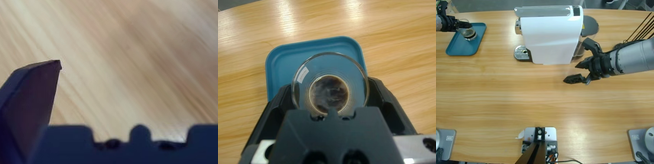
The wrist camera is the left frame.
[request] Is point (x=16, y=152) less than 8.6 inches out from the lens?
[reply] yes
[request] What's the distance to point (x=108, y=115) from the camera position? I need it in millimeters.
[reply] about 211 millimeters
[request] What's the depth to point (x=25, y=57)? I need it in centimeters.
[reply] about 24.8 centimeters
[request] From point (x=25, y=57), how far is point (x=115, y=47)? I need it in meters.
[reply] about 0.101 meters
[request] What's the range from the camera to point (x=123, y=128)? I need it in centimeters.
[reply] about 20.6 centimeters
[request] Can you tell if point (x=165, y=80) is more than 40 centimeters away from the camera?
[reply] no
